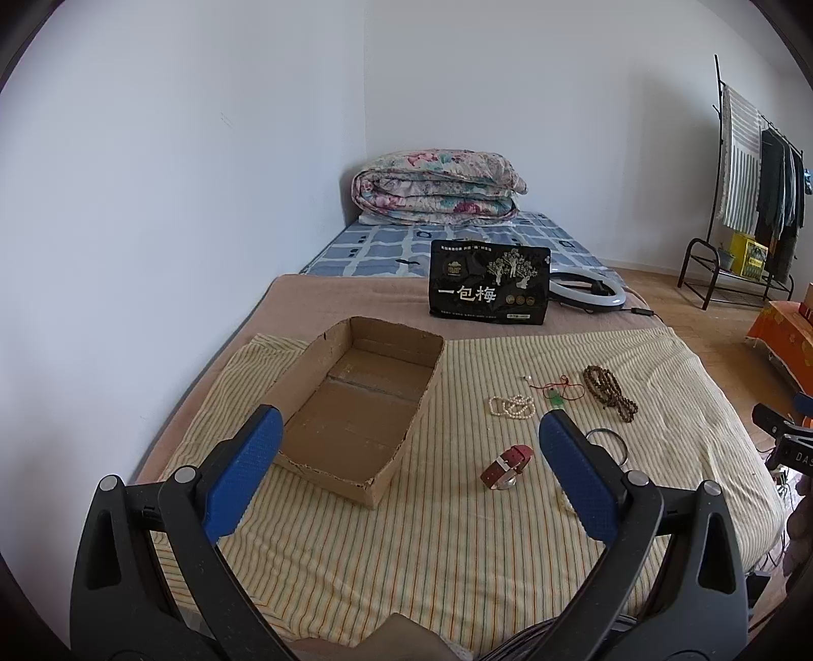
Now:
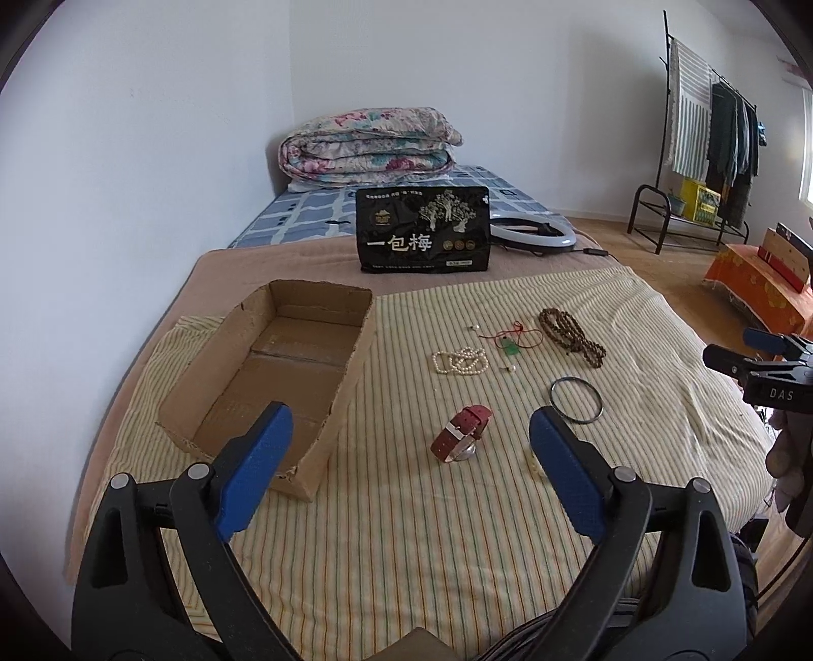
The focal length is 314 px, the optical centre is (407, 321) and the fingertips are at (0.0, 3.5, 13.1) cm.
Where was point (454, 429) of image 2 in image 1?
[503, 462]
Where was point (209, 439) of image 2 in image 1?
[292, 448]
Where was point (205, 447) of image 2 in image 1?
[291, 455]
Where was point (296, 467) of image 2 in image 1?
[373, 479]
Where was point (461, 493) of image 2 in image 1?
[499, 516]
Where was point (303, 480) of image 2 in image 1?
[374, 491]
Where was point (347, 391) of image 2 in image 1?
[415, 422]
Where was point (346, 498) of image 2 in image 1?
[403, 510]
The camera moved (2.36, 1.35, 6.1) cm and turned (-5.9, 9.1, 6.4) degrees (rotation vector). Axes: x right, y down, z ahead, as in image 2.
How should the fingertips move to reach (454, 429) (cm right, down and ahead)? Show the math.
Match in image 1: (503, 462)
Lens distortion: too large to triangulate
Depth by eye ≈ 24.4 cm
Right of the camera ≈ 3.8 cm
Down from the camera ≈ 8.9 cm
Offset = (right, down, depth) - fingertips = (3.8, 8.9, 24.4) - (0.0, 3.5, 13.1) = (3.8, 5.4, 11.3) cm
Would the fingertips close on that exact spot? no
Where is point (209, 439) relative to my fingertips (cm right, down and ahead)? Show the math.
Match in image 1: (292, 448)
Lens distortion: too large to triangulate
Depth by eye ≈ 27.0 cm
Right of the camera ≈ -21.3 cm
Down from the camera ≈ 12.7 cm
Offset = (right, down, depth) - fingertips = (-21.3, 12.7, 27.0) - (0.0, 3.5, 13.1) = (-21.3, 9.2, 13.9) cm
Would the fingertips close on that exact spot? no
